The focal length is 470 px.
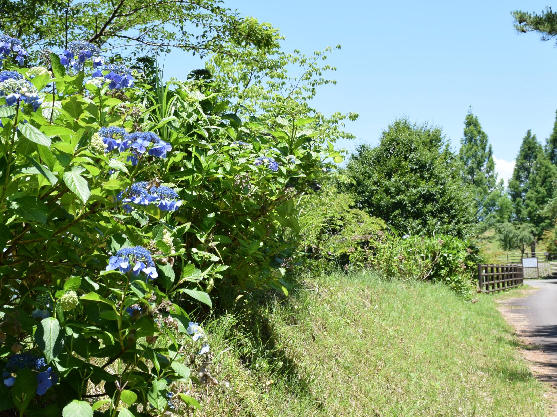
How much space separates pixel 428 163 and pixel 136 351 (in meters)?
18.7

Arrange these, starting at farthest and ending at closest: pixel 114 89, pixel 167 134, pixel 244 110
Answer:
pixel 244 110, pixel 167 134, pixel 114 89

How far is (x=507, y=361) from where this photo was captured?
7.55 meters

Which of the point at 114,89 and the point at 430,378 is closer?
the point at 114,89

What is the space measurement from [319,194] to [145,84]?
252 inches

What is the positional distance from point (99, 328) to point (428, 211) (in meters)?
17.9

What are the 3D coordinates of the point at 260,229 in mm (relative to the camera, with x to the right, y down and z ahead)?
(-138, 161, 3524)

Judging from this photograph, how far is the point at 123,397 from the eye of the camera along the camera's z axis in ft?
5.75

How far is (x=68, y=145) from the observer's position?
1.67 m

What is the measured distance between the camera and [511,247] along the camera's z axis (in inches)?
2659

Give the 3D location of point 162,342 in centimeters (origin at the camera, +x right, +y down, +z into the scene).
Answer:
(-82, 94, 328)

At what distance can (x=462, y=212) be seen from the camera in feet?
61.5

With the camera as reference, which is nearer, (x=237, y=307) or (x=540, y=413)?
(x=237, y=307)

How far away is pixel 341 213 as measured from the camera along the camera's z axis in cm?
1029

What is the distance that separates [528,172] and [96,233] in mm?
86505

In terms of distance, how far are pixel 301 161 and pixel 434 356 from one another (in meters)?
4.06

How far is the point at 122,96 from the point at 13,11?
8147mm

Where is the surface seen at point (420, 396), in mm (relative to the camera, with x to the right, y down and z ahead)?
(1436, 1910, 4831)

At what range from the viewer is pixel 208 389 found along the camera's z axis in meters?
3.15

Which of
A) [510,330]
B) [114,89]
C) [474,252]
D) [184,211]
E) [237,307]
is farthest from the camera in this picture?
[474,252]

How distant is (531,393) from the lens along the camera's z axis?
6.04 m

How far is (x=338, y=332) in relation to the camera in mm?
5522

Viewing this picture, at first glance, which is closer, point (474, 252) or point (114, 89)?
point (114, 89)
